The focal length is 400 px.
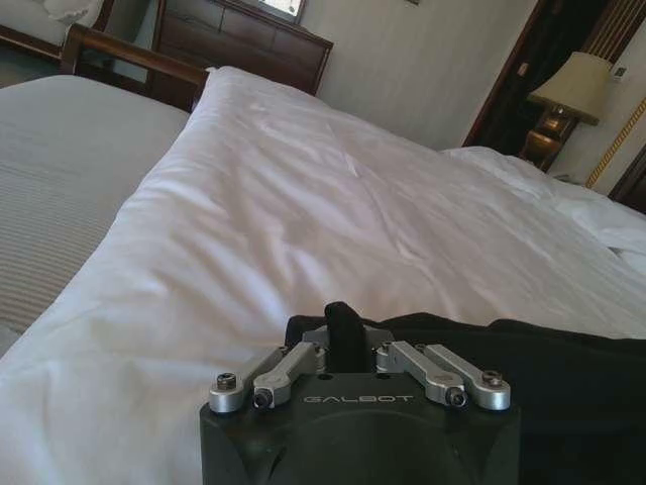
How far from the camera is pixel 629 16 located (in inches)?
95.10

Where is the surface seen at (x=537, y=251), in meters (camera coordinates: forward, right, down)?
(0.786, 0.421, 0.006)

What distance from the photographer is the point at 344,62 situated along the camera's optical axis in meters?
3.324

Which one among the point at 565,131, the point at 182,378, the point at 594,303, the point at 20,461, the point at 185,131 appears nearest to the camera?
the point at 20,461

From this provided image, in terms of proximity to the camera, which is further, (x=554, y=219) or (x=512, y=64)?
(x=512, y=64)

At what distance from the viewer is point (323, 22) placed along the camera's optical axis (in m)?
3.161

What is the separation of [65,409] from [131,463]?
44mm

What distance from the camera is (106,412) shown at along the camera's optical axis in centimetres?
18.7

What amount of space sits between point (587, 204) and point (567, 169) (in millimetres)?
1599

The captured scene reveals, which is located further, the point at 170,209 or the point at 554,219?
the point at 554,219

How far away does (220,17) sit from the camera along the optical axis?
8.643 ft

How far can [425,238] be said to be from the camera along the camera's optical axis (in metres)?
0.550

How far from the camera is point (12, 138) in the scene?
75.6 centimetres

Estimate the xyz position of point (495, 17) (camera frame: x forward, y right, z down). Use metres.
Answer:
(3.327, 1.430, -1.943)

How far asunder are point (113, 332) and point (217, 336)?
0.195 feet

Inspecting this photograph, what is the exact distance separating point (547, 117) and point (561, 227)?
1.837 metres

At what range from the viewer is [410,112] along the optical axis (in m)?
3.598

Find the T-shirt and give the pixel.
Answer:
(550, 375)
